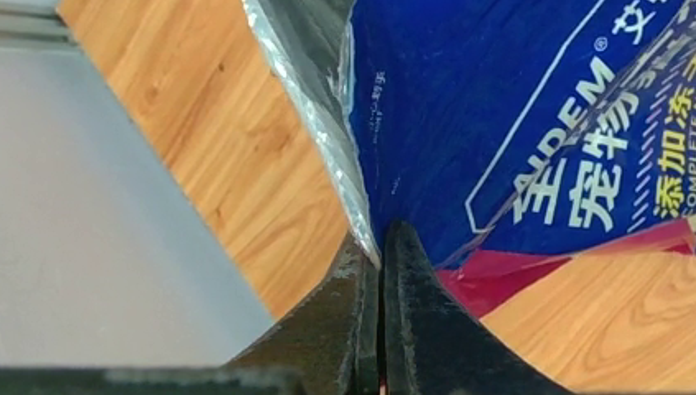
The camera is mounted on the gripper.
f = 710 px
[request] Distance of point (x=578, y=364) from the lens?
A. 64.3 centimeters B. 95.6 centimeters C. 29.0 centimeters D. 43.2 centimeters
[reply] D. 43.2 centimeters
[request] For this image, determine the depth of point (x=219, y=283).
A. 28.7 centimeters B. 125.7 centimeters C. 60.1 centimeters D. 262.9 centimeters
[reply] C. 60.1 centimeters
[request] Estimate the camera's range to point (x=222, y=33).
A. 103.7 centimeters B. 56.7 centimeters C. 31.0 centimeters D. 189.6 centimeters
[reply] B. 56.7 centimeters
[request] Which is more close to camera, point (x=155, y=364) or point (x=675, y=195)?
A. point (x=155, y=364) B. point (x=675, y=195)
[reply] B. point (x=675, y=195)
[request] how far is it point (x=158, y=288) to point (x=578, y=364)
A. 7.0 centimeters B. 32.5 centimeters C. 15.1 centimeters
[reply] B. 32.5 centimeters
